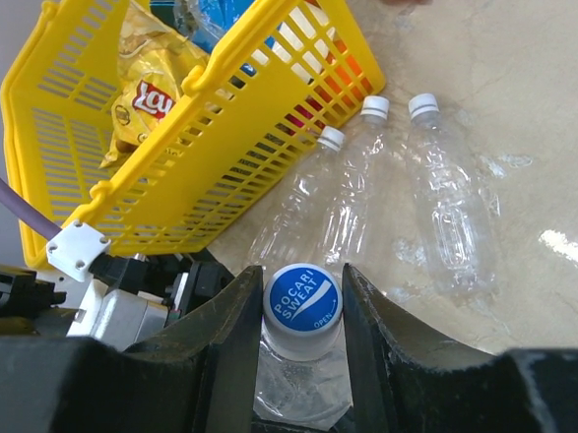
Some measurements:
[request] For this image, is the camera closer to the blue cap at <300, 299> or not, when compared with the white cap at <423, 104>?
A: Yes B: No
[reply] A
[request] I need to know: is the surface at <550, 54> over 200 mm from the camera?
A: Yes B: No
[reply] A
[request] Does the surface at <490, 329> lie farther from the camera than the surface at <244, 249>?
A: Yes B: No
[reply] B
[request] What is the depth value of the surface at <558, 25>?
A: 713 mm B: 385 mm
[reply] B
[request] What's the depth of the surface at <324, 429> in this frame?
A: 237 mm B: 445 mm
[reply] A
[request] In this image, is the surface at <493, 1> over 200 mm away from the camera?
A: Yes B: No
[reply] A
[request] i need the depth for the surface at <4, 332>
A: 353 mm B: 614 mm C: 203 mm
[reply] C
[request] how far is the surface at <490, 329> from the white cap at <423, 104> in real life
A: 724 mm B: 142 mm C: 420 mm D: 244 mm
[reply] D
